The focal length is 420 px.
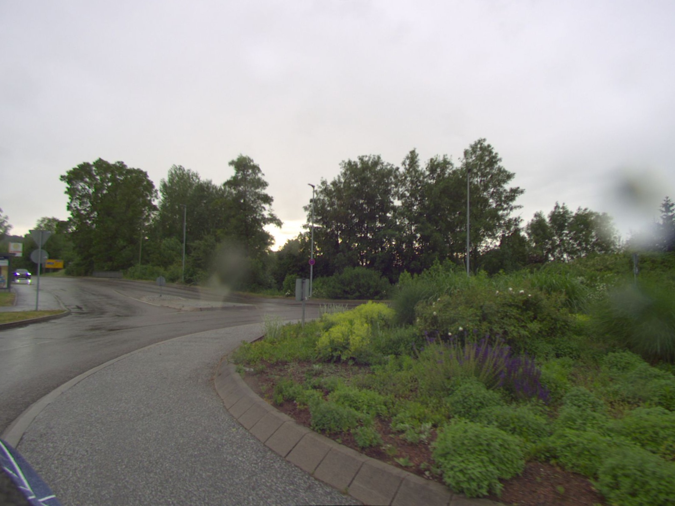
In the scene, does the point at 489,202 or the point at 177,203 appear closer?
the point at 489,202

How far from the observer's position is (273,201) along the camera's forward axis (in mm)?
38523

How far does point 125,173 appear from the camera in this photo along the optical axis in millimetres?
68639

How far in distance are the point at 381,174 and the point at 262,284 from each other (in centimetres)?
1285

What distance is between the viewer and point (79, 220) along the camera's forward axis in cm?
6839

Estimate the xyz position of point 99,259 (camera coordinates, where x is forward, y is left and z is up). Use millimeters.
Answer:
(69372, 38663, -1099)

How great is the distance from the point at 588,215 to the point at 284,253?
2916 centimetres

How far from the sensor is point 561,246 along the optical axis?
40.9 meters

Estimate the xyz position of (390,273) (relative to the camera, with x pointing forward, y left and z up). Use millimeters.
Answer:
(33697, -4306, -1594)

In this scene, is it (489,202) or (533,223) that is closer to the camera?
(489,202)

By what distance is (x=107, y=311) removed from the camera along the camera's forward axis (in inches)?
856

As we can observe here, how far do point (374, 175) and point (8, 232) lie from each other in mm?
36869

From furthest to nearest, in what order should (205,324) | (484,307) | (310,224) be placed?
(310,224) > (205,324) > (484,307)

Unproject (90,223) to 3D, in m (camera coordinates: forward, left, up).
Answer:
(76.15, 44.18, 5.12)

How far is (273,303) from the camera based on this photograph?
30.4 m

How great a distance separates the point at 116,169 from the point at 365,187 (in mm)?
54520

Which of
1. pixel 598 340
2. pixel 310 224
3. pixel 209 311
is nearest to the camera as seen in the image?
pixel 598 340

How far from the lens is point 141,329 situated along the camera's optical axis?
1320 centimetres

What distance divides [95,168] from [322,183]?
51640mm

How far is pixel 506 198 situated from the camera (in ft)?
106

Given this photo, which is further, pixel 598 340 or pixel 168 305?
pixel 168 305

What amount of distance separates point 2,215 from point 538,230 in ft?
174

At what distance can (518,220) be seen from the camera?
31.3 m
